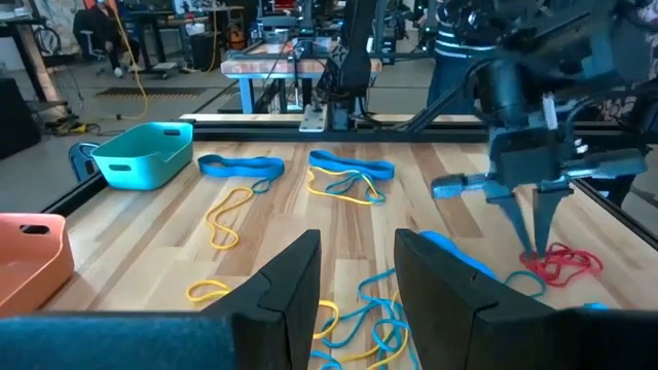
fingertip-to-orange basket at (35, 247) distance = 0.41 meters
